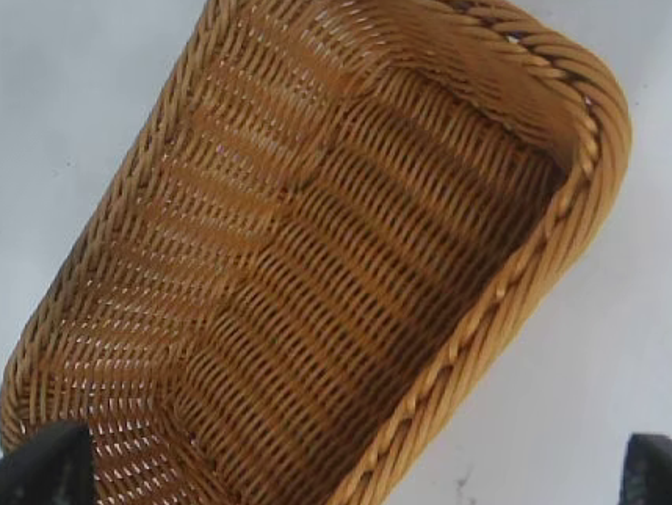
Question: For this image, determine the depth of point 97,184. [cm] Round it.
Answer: About 49 cm.

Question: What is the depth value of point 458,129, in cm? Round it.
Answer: It's 35 cm away.

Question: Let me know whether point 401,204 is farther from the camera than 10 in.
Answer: yes

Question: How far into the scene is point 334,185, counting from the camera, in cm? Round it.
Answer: The camera is 38 cm from point 334,185.

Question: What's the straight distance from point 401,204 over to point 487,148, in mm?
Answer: Straight line: 46 mm.

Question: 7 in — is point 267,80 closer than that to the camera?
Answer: no

